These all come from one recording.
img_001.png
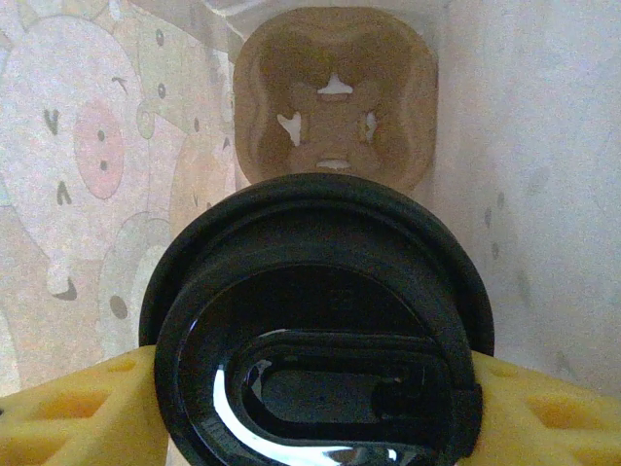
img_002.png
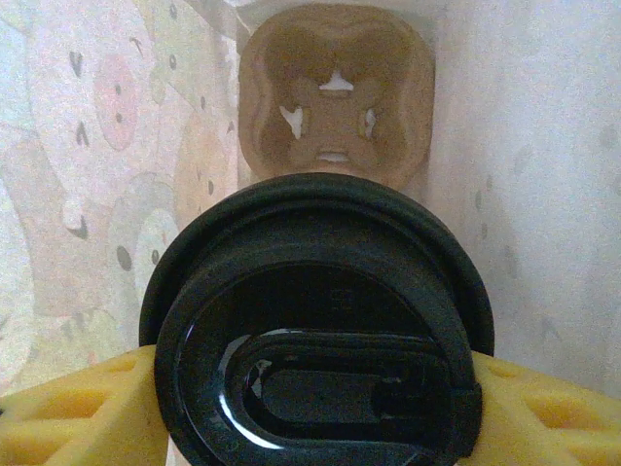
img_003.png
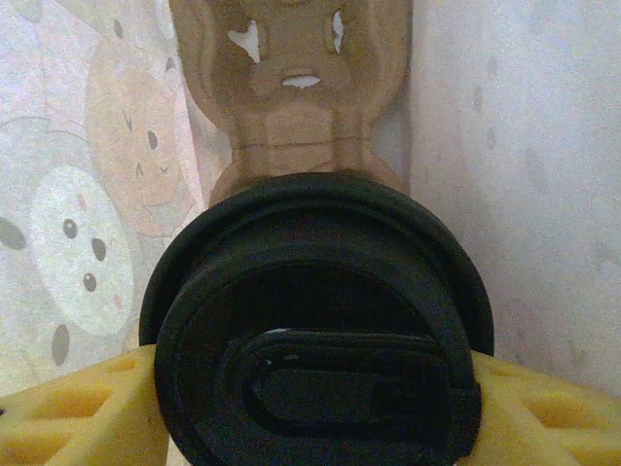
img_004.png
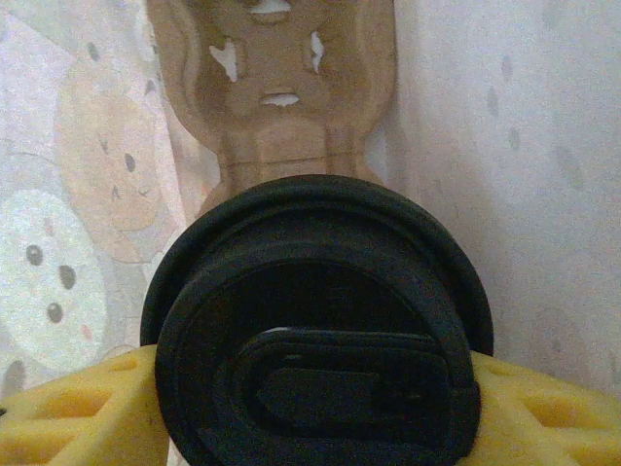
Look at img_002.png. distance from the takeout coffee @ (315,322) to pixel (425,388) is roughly 2.6 centimeters
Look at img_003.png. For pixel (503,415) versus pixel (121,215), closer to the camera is pixel (503,415).
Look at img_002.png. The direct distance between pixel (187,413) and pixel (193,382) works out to 0.8 centimeters.
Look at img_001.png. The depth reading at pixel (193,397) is 8.0 centimeters.
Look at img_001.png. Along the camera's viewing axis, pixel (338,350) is 7.5 centimeters out.
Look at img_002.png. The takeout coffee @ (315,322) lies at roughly 7.7 centimeters from the camera.
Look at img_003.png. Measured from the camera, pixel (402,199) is 8.1 centimeters away.
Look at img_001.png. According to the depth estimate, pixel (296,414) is 8.1 centimeters from the camera.
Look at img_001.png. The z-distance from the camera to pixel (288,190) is 8.1 centimeters.
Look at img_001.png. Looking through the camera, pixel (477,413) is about 7.7 centimeters away.
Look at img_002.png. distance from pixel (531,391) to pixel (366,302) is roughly 3.5 centimeters
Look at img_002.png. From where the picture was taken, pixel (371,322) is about 7.6 centimeters away.
